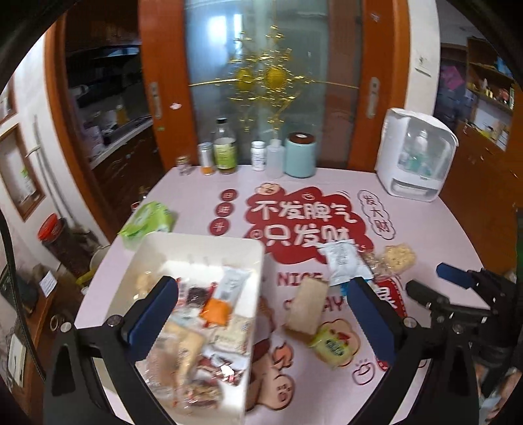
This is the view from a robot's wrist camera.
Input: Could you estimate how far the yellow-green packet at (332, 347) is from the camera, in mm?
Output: Looks like 265 millimeters.
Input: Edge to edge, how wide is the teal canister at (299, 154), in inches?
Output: 4.1 inches or so.
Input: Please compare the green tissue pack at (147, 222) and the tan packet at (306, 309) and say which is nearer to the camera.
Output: The tan packet, I think.
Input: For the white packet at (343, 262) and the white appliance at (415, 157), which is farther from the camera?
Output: Probably the white appliance.
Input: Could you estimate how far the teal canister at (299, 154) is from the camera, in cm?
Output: 60.3 centimeters or so.
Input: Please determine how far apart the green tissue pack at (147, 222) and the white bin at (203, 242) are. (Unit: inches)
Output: Estimated: 7.8 inches.
